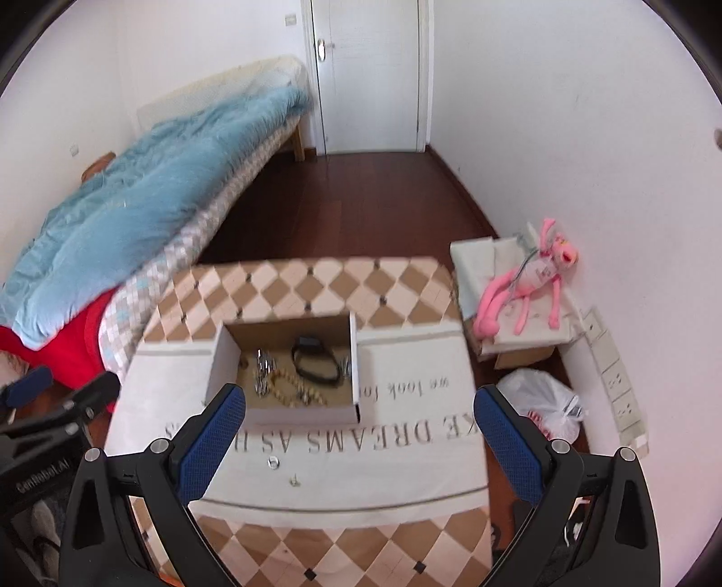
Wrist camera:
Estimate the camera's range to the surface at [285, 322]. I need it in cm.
34.9 cm
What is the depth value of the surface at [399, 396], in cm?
34.3 cm
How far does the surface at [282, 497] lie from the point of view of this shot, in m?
0.260 m
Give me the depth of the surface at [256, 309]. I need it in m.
0.448 m
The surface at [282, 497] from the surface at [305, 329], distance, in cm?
21.7 cm
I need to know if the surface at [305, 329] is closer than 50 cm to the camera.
yep
